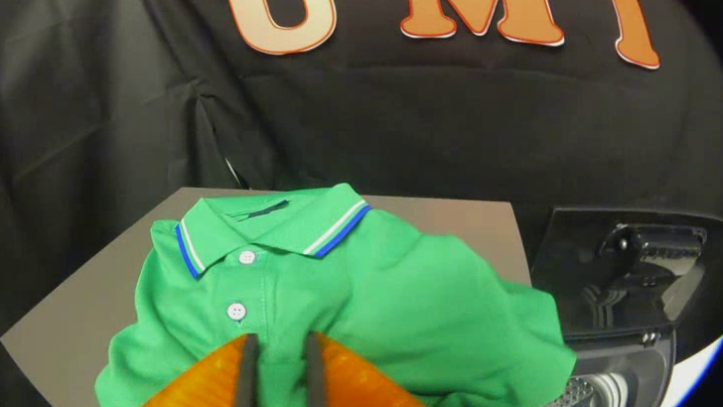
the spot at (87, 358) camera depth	144mm
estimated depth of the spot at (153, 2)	550mm
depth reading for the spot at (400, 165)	863mm
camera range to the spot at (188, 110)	764mm
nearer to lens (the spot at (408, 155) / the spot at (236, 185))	the spot at (408, 155)
